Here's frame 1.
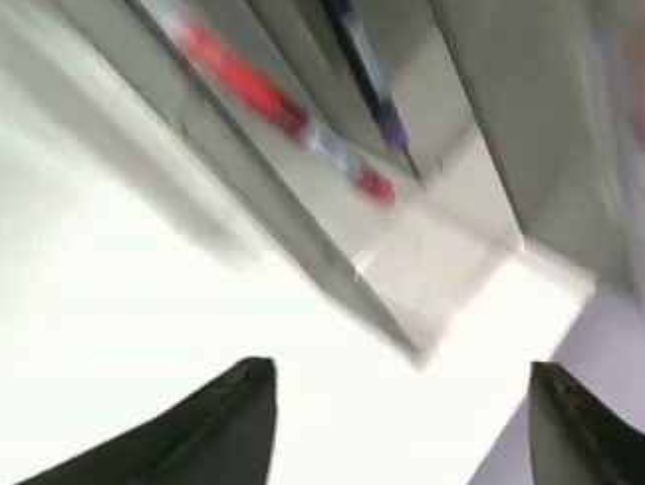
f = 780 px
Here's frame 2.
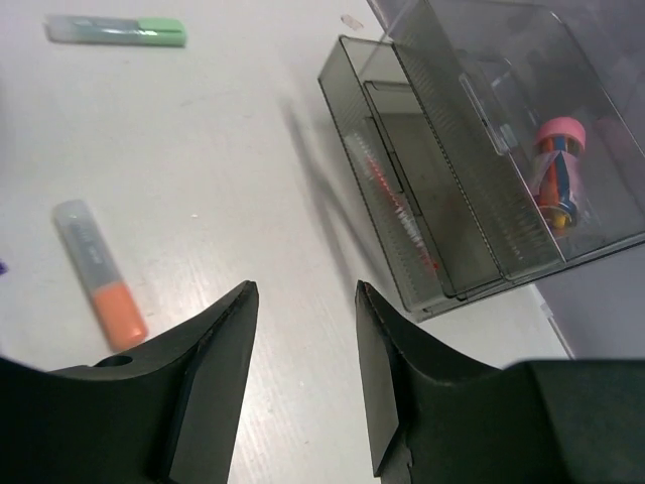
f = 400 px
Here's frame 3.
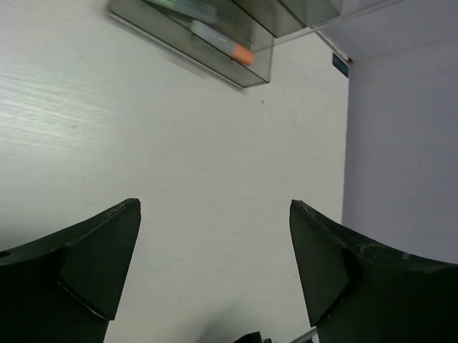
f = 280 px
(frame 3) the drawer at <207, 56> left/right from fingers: left by 2.0 cm
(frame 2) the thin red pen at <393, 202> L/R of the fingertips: right
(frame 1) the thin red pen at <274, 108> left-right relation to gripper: left
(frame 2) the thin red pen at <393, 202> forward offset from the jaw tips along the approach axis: 15.2 cm
